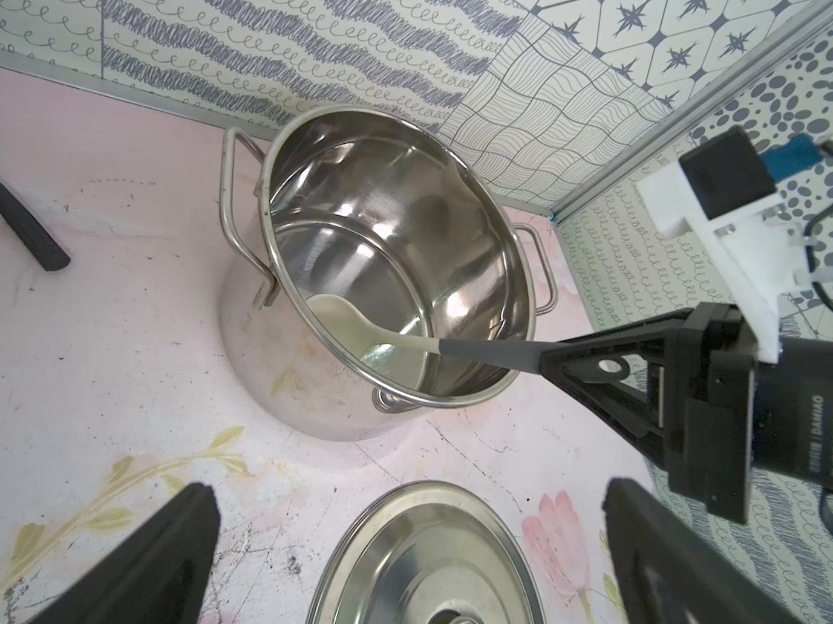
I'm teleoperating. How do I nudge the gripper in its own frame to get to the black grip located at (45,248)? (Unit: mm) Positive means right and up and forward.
-293, -43, 237
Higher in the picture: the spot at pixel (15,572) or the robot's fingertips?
the robot's fingertips
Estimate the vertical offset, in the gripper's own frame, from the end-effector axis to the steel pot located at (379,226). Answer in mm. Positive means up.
-93
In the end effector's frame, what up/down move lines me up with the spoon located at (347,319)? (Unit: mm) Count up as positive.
-163
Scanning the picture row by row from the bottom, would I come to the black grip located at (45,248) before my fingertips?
no
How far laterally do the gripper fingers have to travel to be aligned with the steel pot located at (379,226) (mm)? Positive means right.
-38
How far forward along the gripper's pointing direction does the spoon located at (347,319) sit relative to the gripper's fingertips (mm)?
327
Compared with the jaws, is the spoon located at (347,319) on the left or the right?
left
